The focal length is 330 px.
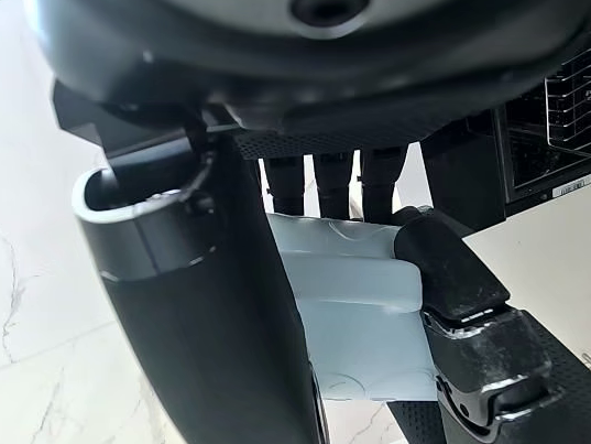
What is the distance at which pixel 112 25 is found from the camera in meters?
0.044

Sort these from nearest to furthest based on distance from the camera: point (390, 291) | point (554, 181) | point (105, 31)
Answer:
point (105, 31) → point (390, 291) → point (554, 181)

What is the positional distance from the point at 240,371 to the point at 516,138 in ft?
1.617

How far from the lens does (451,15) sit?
45 mm

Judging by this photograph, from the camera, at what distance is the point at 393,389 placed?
10.3 centimetres

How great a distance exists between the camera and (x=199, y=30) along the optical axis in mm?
45

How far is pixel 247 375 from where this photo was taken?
0.067 meters

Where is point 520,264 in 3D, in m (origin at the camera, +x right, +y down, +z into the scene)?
(0.343, 0.066, 0.517)

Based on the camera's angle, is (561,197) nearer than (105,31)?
No

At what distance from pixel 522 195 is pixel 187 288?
53.0cm

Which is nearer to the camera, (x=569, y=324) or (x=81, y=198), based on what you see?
(x=81, y=198)

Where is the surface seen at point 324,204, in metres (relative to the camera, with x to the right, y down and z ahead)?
(0.013, -0.008, 0.151)

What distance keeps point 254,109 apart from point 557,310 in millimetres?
693

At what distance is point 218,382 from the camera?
0.216 feet

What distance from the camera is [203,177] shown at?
0.190ft

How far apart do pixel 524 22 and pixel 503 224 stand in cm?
51.5

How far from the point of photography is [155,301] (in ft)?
0.194

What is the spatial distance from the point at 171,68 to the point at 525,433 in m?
0.123

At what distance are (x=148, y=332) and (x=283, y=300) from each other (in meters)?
0.029

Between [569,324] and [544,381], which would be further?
[569,324]

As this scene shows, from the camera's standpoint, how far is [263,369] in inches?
2.70

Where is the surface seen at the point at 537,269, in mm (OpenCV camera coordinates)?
(374, 74, 524)

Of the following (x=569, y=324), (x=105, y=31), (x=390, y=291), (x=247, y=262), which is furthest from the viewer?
(x=569, y=324)
